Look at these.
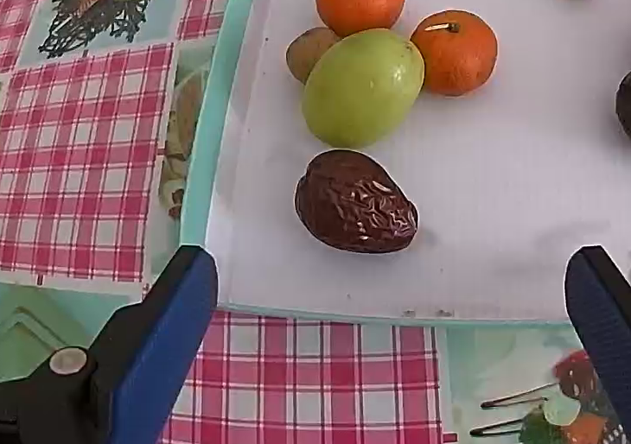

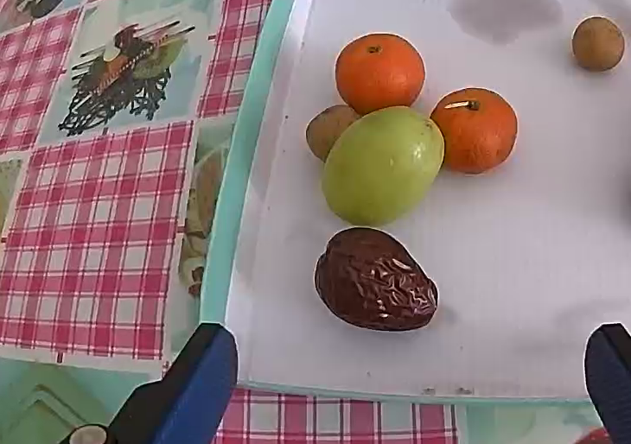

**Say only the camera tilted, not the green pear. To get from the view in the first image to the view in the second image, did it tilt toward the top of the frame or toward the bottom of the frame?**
toward the top of the frame

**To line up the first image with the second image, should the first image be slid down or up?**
down

